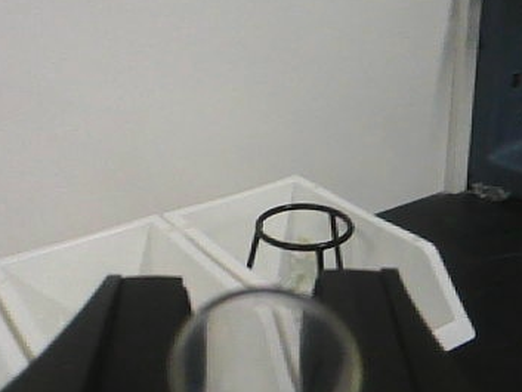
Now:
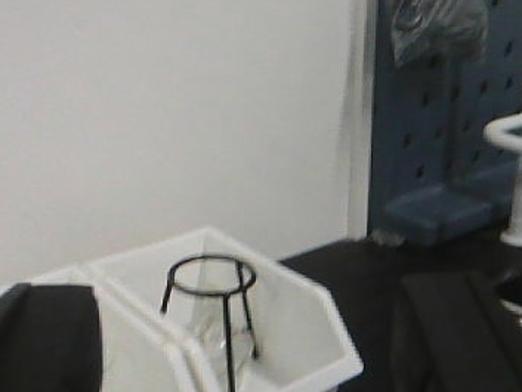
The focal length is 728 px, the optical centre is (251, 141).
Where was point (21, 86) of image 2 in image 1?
[91, 19]
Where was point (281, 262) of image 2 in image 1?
[378, 215]
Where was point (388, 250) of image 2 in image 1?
[492, 205]
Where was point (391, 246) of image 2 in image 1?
[495, 200]
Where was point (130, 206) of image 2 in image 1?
[211, 152]
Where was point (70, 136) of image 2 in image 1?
[145, 75]
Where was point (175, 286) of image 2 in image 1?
[263, 237]
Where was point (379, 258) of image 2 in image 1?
[483, 212]
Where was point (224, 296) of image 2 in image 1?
[317, 250]
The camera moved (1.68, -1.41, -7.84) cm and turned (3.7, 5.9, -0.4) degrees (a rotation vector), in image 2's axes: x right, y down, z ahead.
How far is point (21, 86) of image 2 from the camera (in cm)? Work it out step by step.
In image 1: (91, 19)
Lens distortion: small
With the camera's turn undone = (91, 19) rotated by (-3.7, -5.9, 0.4) degrees = (13, 63)
Shift in y = 63 - 86 = -23 px
Pixels from centre = 63 - 141 = -78 px
Depth = (focal length * move down - pixels from centre * move ahead) / shift = (728 * (-1.41) - (-78) * (-7.84)) / (-23) = (-1026.48 - 611.52) / (-23) = -1638 / (-23) = 71.2 cm
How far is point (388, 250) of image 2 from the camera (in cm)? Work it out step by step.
In image 1: (492, 205)
Lens distortion: small
With the camera's turn undone = (492, 205) rotated by (-3.7, -5.9, 0.4) degrees = (412, 252)
Shift in x = 412 - 388 = 24 px
Pixels from centre = 412 - 251 = 161 px
Depth = (focal length * move right - pixels from centre * move ahead) / shift = (728 * 1.68 - 161 * (-7.84)) / 24 = (1223.04 - (-1262.24)) / 24 = 2485.28 / 24 = 103.6 cm
